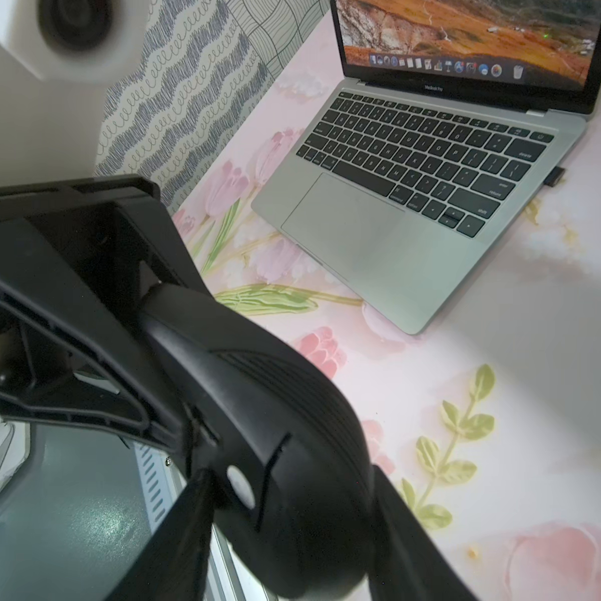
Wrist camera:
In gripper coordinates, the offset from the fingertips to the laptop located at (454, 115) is 0.169 m to the right, 0.086 m up and 0.318 m forward.
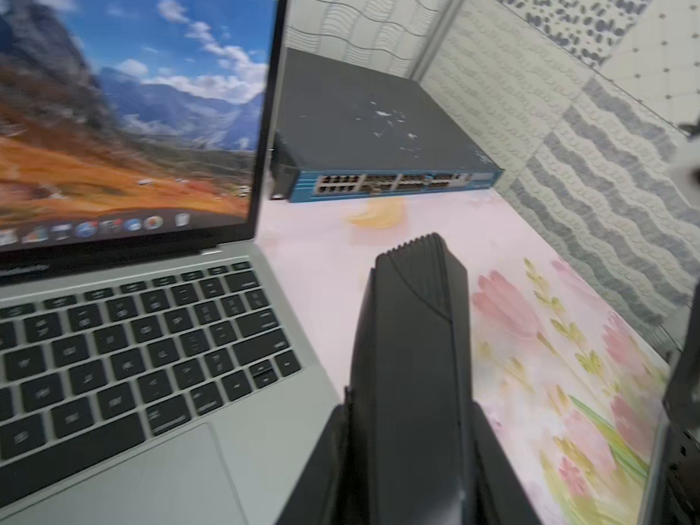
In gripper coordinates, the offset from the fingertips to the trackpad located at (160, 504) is 0.127 m to the left, 0.129 m down and 0.049 m forward.
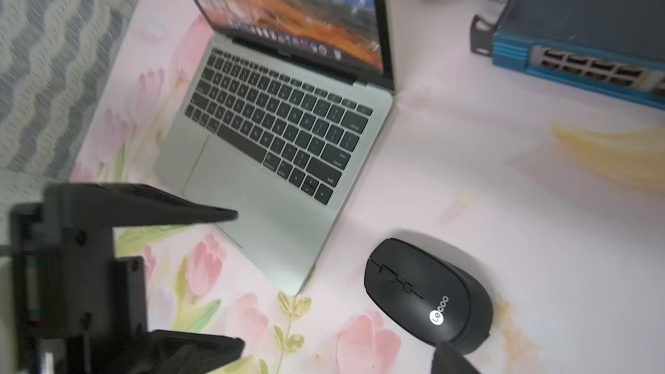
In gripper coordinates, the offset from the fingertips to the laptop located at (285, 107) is 0.035 m to the left, 0.011 m up and 0.290 m forward.
